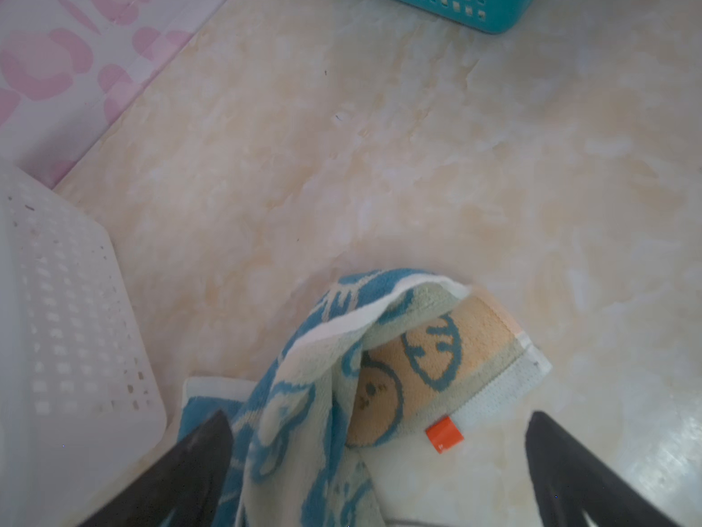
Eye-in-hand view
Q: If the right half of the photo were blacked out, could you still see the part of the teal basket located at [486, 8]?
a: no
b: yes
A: a
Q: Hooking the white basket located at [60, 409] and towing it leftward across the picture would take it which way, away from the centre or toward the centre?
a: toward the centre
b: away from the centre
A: b
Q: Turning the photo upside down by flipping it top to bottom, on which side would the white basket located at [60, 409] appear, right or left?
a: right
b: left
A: b
